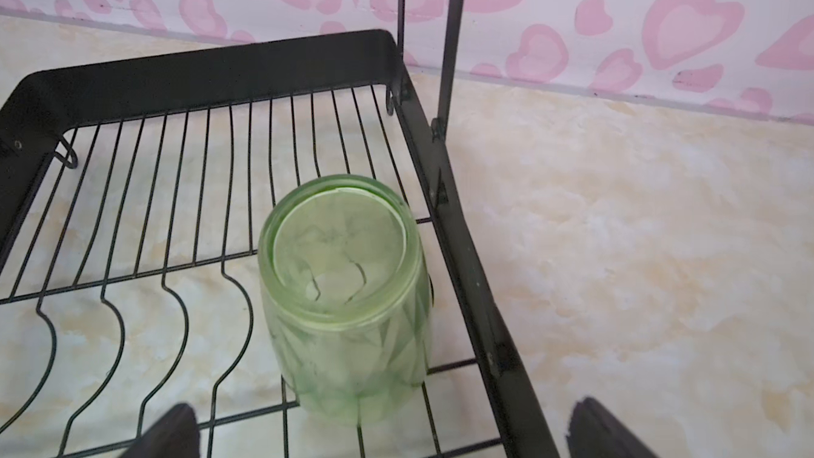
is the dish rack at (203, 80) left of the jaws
Yes.

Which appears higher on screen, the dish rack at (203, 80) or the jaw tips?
The dish rack at (203, 80).

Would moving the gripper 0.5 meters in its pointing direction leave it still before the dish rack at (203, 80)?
No.

